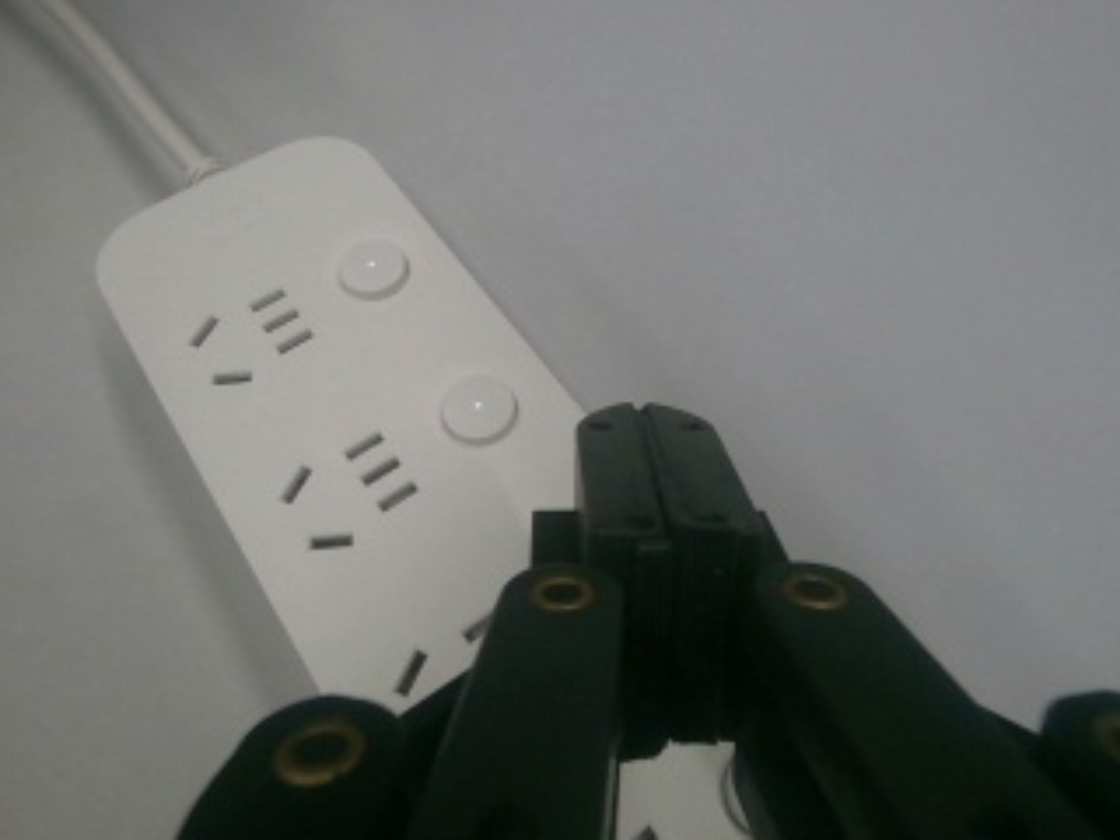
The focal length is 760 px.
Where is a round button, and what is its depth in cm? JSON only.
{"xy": [481, 411], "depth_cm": 14.9}
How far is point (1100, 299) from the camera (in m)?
0.20
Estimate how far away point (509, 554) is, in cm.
13.8
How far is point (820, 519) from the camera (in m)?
0.17
